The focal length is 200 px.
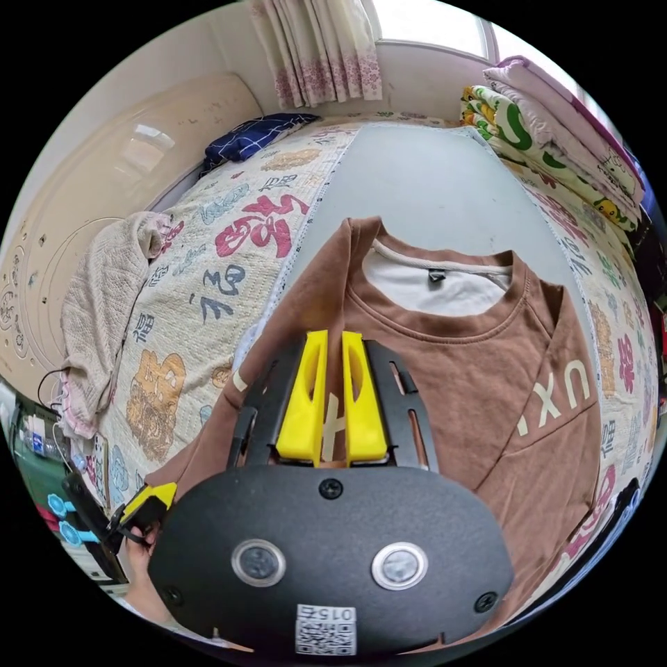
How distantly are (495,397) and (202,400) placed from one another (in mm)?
375

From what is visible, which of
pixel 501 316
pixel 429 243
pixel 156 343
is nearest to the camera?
pixel 501 316

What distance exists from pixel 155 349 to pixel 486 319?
555mm

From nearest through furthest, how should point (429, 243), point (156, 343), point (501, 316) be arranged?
1. point (501, 316)
2. point (429, 243)
3. point (156, 343)

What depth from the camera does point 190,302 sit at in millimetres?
322

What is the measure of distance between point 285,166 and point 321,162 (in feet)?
0.396

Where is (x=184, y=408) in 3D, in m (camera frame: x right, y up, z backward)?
(-0.232, -0.107, -0.251)

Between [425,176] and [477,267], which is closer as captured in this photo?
[477,267]

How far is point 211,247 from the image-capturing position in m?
0.359

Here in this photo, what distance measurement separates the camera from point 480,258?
214 millimetres

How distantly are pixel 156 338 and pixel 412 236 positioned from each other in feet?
1.691

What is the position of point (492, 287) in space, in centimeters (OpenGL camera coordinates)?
(20.7, 6.8, -19.7)

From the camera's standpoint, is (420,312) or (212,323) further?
(212,323)

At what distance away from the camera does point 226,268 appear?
32.4 centimetres

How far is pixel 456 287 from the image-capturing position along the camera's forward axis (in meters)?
0.206

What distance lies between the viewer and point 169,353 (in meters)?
0.299

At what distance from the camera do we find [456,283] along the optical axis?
0.684 ft

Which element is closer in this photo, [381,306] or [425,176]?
[381,306]

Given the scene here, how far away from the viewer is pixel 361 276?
223 mm

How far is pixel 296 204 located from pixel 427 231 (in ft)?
0.892

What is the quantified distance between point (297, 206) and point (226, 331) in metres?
0.292

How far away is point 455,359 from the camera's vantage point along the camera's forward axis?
17.7cm

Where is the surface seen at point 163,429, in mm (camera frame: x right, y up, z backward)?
(-290, -154, -246)
